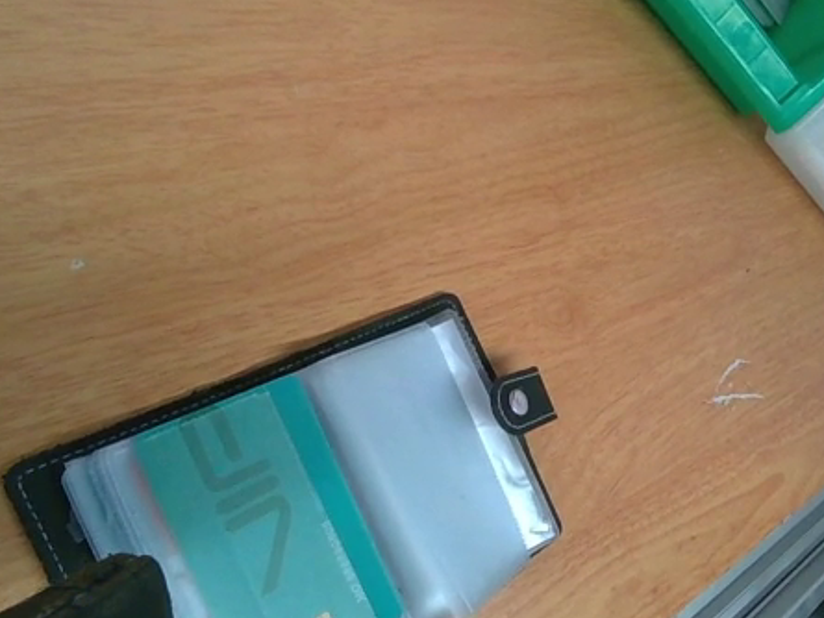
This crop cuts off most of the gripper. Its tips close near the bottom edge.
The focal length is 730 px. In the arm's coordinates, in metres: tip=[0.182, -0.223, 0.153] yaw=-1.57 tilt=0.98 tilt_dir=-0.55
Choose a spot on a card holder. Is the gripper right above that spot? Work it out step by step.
Card holder: at (426, 500)
Going straight down, the gripper lands at: (207, 592)
Error right in the picture ≈ 0.066 m
Error up in the picture ≈ 0.030 m
Picture right, in the arm's axes = (cos(yaw), sin(yaw)) = (cos(-1.57), sin(-1.57)) = (0.001, -1.000)
Picture up, in the arm's axes = (-sin(yaw), cos(yaw)) = (1.000, 0.001)
Move = error right × picture right + error up × picture up = 0.066 × (0.001, -1.000) + 0.030 × (1.000, 0.001) = (0.030, -0.066) m
Goal = tip + move = (0.182, -0.223) + (0.030, -0.066) = (0.212, -0.289) m
Distance to move = √(0.030² + (-0.066)²) = 0.072 m
Lined up (within 0.02 m)? 0.072 ≥ 0.02, so no
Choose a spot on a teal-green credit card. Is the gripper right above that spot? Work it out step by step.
Teal-green credit card: at (262, 515)
Going straight down, the gripper lands at: (207, 592)
Error right in the picture ≈ 0.013 m
Error up in the picture ≈ 0.021 m
Picture right, in the arm's axes = (cos(yaw), sin(yaw)) = (cos(-1.57), sin(-1.57)) = (0.001, -1.000)
Picture up, in the arm's axes = (-sin(yaw), cos(yaw)) = (1.000, 0.001)
Move = error right × picture right + error up × picture up = 0.013 × (0.001, -1.000) + 0.021 × (1.000, 0.001) = (0.021, -0.013) m
Goal = tip + move = (0.182, -0.223) + (0.021, -0.013) = (0.203, -0.236) m
Distance to move = √(0.021² + (-0.013)²) = 0.025 m
Lined up (within 0.02 m)? 0.025 ≥ 0.02, so no
